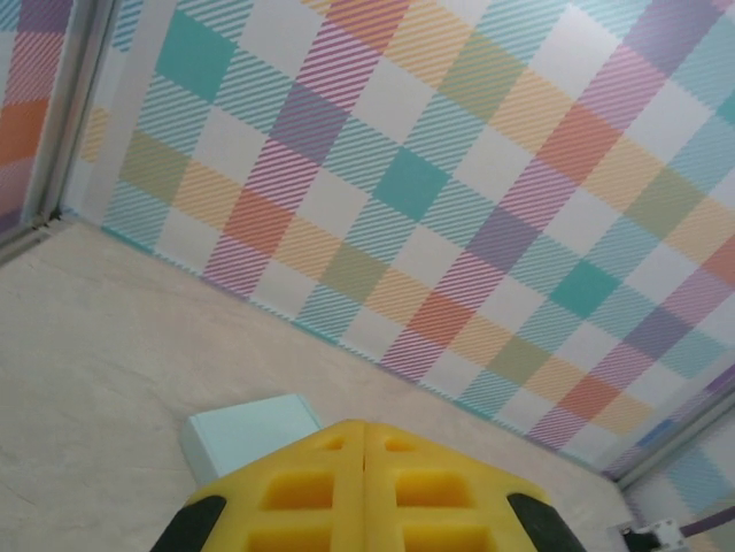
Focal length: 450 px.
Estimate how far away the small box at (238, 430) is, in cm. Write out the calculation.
Actual span ≈ 15.6 cm
Edges: (185, 456), (305, 400)
Span in the image = √((305 − 185)² + (456 − 400)²) = 132 px
Distance from the camera = focal length × actual span / span in the image = 450 × 15.6 / 132 = 53.2 cm
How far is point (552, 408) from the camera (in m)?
0.882
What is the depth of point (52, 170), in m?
0.653
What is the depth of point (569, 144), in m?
0.653
